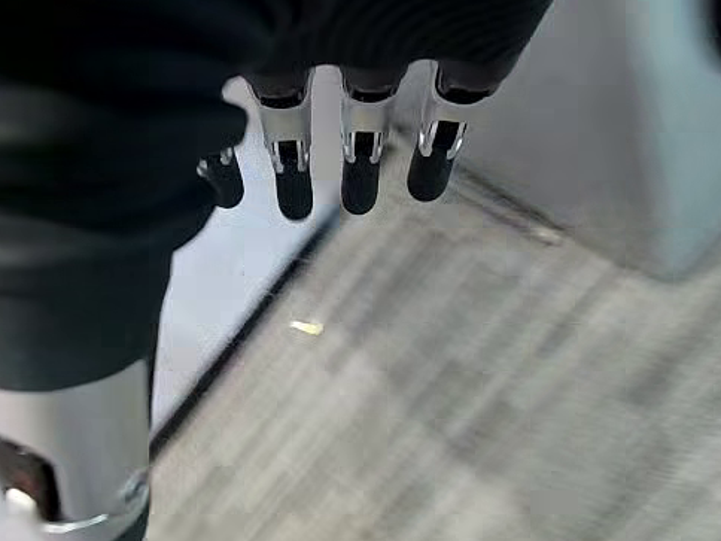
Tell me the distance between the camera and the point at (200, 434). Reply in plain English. Looks like 96.0 centimeters.
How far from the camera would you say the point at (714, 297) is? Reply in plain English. Looks like 59.7 centimeters.
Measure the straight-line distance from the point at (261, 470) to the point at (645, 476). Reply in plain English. Best guess: 61.2 centimeters.
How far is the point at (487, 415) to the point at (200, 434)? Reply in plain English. Around 61.5 centimeters, point to point.
